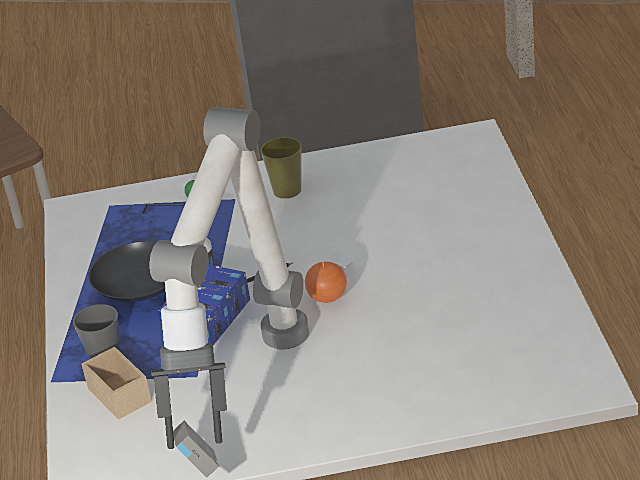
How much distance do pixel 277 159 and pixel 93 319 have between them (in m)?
0.539

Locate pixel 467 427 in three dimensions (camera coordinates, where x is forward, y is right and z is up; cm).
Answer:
(251.8, 24.5, -31.1)

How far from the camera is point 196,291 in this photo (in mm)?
2386

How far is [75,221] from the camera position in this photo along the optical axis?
315.9 centimetres

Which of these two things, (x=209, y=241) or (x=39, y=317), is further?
(x=39, y=317)

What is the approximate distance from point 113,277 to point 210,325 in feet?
1.025

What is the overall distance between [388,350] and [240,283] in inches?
12.46

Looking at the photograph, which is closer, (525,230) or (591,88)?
(525,230)

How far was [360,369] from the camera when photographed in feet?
8.759

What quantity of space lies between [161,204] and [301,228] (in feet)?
1.058

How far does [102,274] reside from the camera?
2.958m

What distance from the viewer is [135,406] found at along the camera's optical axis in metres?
2.643

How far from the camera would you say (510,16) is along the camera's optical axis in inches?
204.50

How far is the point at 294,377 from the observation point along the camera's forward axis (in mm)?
2672

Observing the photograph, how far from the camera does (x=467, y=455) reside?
3766 mm

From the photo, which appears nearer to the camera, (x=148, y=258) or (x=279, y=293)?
(x=279, y=293)

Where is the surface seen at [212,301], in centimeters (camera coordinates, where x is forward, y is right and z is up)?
(276.7, -19.6, -11.2)
